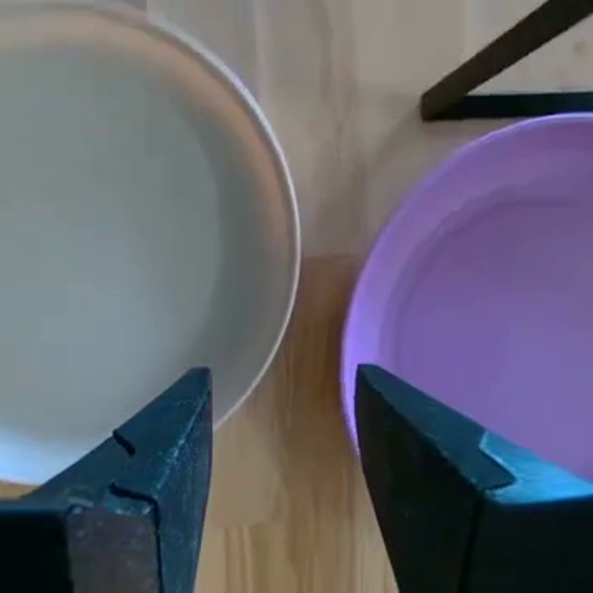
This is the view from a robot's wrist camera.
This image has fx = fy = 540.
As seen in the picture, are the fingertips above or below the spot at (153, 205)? In the picture, the fingertips are below the spot at (153, 205).
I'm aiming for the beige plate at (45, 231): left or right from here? Left, judging by the image.
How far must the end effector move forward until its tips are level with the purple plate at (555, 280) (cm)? 13.0 centimetres or so.
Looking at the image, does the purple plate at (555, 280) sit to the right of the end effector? Yes.
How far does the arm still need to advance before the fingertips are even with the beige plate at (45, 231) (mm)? 120 millimetres ahead.
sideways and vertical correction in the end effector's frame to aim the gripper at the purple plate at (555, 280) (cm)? Move 13.2 centimetres right and 2.1 centimetres down.
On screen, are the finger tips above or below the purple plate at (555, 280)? In the frame, the finger tips are below the purple plate at (555, 280).
